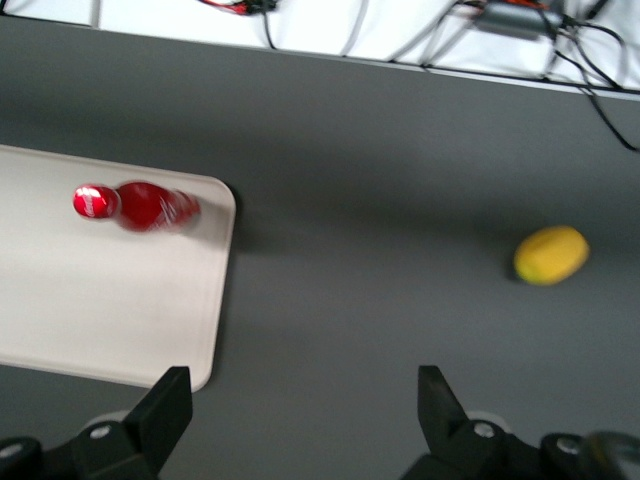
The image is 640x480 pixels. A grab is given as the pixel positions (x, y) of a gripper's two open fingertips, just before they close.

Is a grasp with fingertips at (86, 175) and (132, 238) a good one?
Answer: Yes

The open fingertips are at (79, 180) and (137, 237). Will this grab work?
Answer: Yes

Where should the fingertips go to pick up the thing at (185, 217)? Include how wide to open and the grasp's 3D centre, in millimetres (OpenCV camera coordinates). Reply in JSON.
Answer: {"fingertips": [[118, 235], [127, 176]], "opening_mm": 52, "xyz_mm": [-176, -30, 334]}

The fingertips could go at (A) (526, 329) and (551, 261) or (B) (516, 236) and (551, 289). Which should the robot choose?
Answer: B

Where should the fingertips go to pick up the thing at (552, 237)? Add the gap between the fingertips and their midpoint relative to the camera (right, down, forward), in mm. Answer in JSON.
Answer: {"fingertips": [[534, 288], [559, 221]], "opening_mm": 88, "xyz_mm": [271, 18, 466]}

